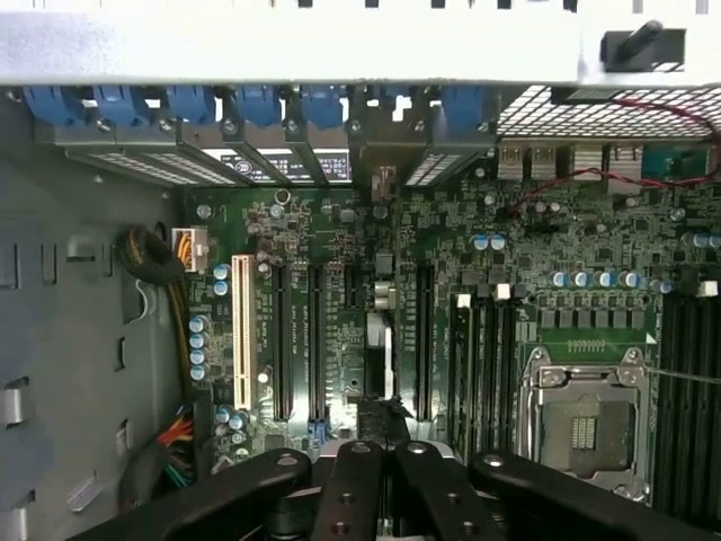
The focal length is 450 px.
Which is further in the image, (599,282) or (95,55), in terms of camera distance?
(599,282)

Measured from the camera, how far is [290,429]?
259 mm

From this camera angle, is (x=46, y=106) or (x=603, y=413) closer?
(x=46, y=106)

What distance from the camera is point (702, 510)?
0.853 ft

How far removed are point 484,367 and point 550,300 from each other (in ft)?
0.178

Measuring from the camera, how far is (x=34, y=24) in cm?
9.9

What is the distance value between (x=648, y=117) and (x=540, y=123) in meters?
0.042

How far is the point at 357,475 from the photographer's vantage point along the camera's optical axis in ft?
0.310

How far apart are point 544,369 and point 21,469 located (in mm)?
243

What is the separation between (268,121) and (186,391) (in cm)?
18.0

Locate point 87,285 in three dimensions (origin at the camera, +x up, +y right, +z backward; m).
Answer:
(-0.004, -0.108, -0.174)

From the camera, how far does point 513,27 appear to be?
0.100 metres

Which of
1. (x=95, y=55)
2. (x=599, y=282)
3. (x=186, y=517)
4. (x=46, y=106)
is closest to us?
(x=186, y=517)

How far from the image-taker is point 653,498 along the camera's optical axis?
0.858 ft

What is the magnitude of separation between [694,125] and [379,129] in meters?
0.150

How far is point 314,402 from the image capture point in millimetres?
257

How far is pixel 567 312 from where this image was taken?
248 millimetres

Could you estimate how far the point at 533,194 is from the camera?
0.246 m

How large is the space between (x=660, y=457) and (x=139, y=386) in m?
0.294

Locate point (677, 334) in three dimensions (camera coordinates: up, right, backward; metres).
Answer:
(-0.034, 0.184, -0.254)

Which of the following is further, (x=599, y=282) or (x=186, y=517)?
(x=599, y=282)

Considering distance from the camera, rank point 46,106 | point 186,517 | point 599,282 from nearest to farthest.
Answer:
point 186,517 < point 46,106 < point 599,282

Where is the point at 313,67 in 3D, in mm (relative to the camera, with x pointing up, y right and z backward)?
(48, -10, -101)
